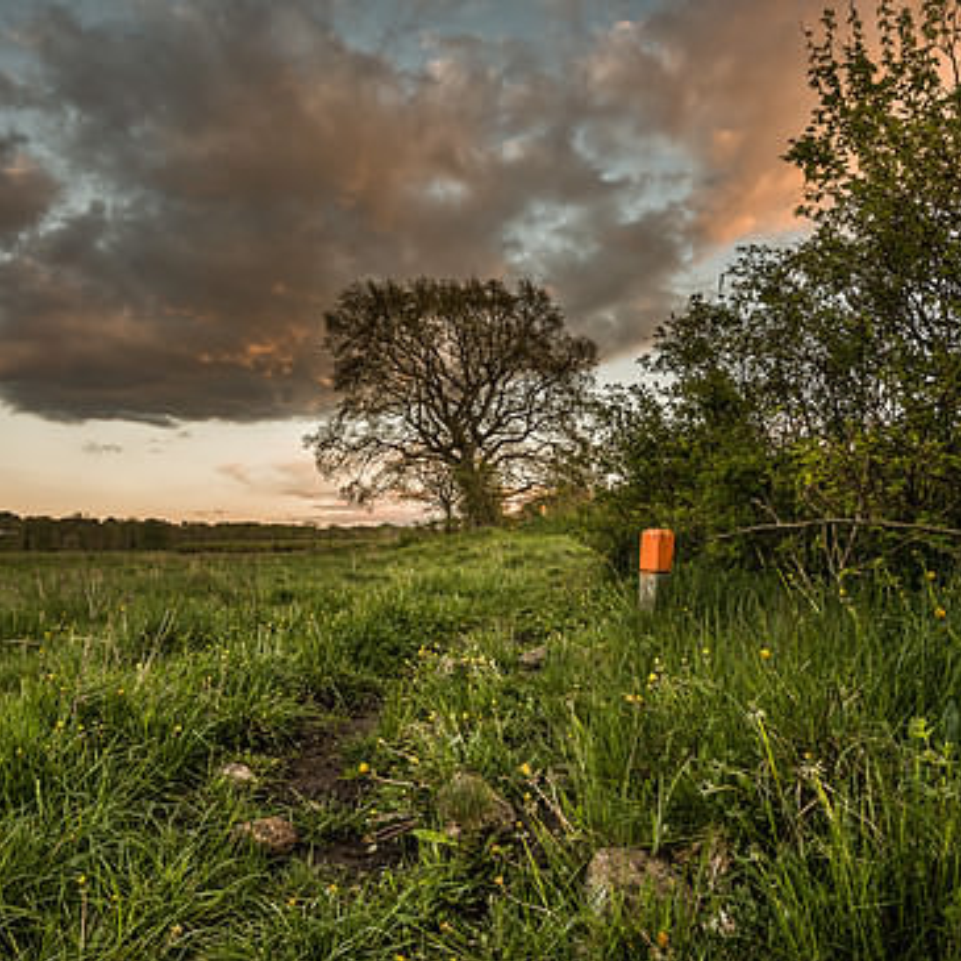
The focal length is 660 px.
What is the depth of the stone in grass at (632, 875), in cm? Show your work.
Edges: (584, 890), (673, 870)
Real size ≈ 27.9 cm
Size in the image = √((673 − 584)² + (890 − 870)²) = 91 px
Depth = focal length × real size / size in the image = 660 × 27.9 / 91 = 202.4 cm
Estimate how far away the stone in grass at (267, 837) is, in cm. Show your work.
Edges: (235, 833), (297, 833)
Real size ≈ 25.5 cm
Size in the image = 297 − 235 = 62 px
Depth = focal length × real size / size in the image = 660 × 25.5 / 62 = 271.5 cm
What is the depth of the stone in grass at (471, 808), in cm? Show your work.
Edges: (436, 811), (514, 811)
Real size ≈ 31.7 cm
Size in the image = 514 − 436 = 78 px
Depth = focal length × real size / size in the image = 660 × 31.7 / 78 = 268.2 cm
